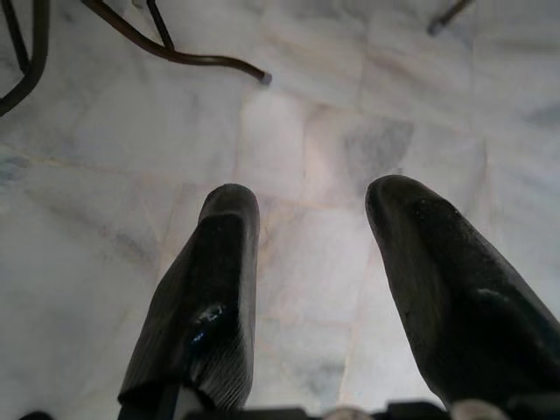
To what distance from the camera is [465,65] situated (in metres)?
0.898

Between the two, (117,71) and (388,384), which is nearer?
(388,384)

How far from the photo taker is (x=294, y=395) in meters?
0.622

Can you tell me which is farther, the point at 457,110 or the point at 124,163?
the point at 457,110

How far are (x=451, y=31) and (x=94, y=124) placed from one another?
36.68 inches

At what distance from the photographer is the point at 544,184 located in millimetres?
824

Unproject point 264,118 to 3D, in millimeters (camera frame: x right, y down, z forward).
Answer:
(-37, -201, 804)

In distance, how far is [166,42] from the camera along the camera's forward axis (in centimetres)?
71.5

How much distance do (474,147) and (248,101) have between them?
21.38 inches

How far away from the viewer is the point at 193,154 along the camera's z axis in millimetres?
768

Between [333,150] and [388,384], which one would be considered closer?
[388,384]

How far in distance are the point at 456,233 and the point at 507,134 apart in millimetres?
958

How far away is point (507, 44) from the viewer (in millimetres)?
935

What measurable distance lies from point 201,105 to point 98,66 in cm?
27.4

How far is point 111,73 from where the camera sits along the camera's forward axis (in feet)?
2.725

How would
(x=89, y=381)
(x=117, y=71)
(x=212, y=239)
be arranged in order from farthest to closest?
(x=117, y=71) → (x=89, y=381) → (x=212, y=239)

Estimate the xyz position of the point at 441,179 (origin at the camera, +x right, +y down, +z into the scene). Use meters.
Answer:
(0.365, -0.061, 0.798)

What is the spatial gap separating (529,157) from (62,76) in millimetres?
1127

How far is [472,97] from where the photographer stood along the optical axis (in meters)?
0.870

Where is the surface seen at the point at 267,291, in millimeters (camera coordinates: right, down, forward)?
(-26, 163, 675)

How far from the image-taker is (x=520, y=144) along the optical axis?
33.28 inches

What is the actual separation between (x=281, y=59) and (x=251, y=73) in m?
0.116

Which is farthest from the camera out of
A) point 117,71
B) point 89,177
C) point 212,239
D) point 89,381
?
point 117,71
